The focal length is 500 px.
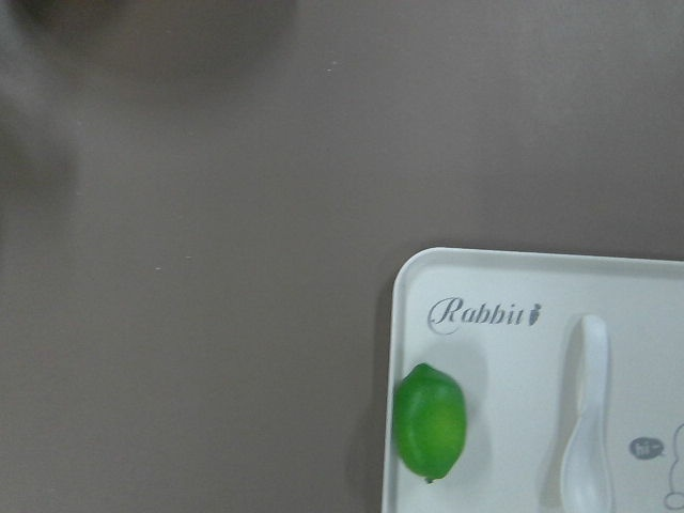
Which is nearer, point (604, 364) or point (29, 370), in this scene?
point (29, 370)

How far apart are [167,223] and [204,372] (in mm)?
108

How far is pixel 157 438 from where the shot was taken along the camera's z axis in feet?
1.097

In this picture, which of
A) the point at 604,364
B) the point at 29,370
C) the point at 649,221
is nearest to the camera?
the point at 29,370

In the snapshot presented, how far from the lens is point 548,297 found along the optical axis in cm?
37.9

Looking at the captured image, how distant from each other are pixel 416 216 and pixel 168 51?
8.69 inches

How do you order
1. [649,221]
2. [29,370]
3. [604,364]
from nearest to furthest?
[29,370]
[604,364]
[649,221]

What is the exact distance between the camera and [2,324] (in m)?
0.331

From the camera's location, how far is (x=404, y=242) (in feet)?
1.219

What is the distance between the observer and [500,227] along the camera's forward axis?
38.2cm

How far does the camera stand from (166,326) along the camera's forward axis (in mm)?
344

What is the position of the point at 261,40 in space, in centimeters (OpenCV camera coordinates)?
(-6.2, -16.7, 37.7)

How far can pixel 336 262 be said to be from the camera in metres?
0.364

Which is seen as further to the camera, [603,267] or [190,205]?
[603,267]

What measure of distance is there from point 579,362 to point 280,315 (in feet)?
0.744

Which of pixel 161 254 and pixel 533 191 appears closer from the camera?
pixel 161 254

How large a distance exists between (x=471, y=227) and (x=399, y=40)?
0.158 metres

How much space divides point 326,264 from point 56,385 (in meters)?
0.199

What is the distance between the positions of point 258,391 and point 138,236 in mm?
137

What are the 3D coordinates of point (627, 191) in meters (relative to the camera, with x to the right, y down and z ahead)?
(0.230, -0.055, 0.400)

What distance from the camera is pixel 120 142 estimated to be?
1.165 feet

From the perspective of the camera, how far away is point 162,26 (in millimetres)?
369

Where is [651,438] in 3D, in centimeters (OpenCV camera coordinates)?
(23.3, 13.5, 37.3)
